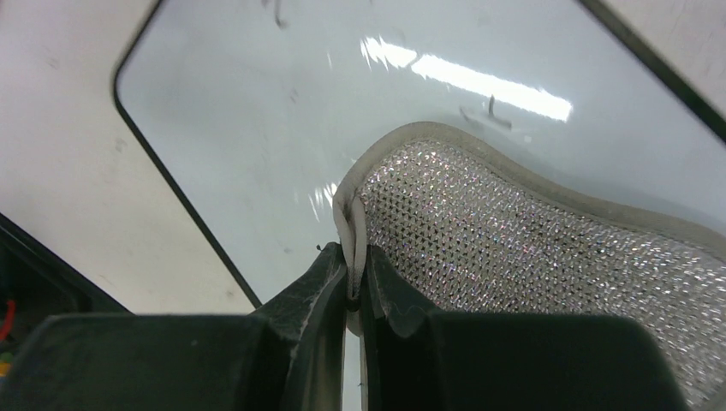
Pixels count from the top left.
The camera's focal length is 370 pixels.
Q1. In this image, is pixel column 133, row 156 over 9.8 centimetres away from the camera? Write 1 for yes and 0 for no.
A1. 1

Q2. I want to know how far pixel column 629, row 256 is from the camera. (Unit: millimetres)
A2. 132

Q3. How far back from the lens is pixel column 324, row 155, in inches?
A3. 7.3

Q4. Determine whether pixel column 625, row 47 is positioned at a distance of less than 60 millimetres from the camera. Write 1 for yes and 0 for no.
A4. 0

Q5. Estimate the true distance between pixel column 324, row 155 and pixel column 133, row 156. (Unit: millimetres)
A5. 139

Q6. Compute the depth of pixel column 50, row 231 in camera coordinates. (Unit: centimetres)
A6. 28.4

